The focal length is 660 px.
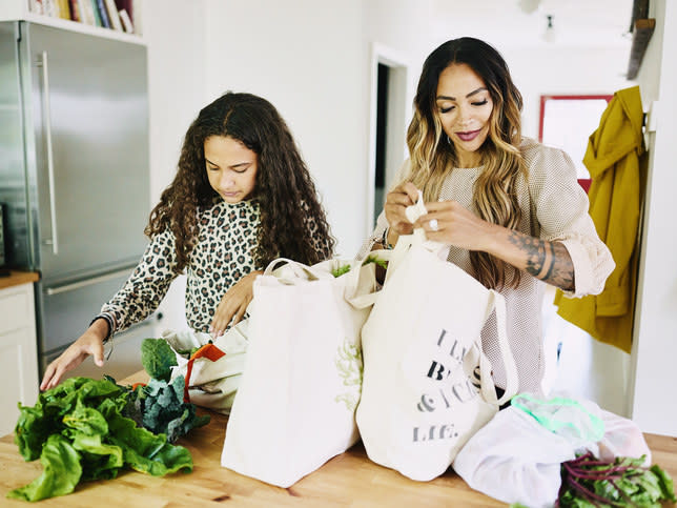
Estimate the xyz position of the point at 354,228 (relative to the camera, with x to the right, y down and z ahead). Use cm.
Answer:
(9, -15, 387)

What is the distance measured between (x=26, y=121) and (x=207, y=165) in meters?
1.53

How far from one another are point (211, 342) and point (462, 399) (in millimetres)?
532

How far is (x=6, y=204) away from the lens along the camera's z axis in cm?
276

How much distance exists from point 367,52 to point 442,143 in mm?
2466

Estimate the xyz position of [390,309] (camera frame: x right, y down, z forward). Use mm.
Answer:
(83, 89, 1053)

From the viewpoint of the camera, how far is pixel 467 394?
108 cm

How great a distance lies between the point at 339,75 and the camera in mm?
3722

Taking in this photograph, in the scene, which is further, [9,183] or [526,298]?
[9,183]

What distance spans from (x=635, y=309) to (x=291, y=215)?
1.68 metres

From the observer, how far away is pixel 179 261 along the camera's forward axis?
1594 mm

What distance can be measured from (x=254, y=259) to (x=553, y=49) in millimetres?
7734

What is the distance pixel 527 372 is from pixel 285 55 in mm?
2824

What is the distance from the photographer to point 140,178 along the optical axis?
331 centimetres

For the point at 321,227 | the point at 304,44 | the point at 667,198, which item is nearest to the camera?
the point at 321,227

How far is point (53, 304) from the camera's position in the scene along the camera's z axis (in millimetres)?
2821

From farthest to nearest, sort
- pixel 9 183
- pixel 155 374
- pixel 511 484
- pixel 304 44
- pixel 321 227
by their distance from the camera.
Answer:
pixel 304 44
pixel 9 183
pixel 321 227
pixel 155 374
pixel 511 484

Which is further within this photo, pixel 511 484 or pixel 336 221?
pixel 336 221

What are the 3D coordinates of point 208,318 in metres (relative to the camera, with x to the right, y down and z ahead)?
(-0.32, 0.16, 1.60)

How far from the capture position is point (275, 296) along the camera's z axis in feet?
3.28

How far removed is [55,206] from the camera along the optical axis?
109 inches

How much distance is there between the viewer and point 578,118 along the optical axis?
8424 mm

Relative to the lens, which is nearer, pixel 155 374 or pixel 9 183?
pixel 155 374
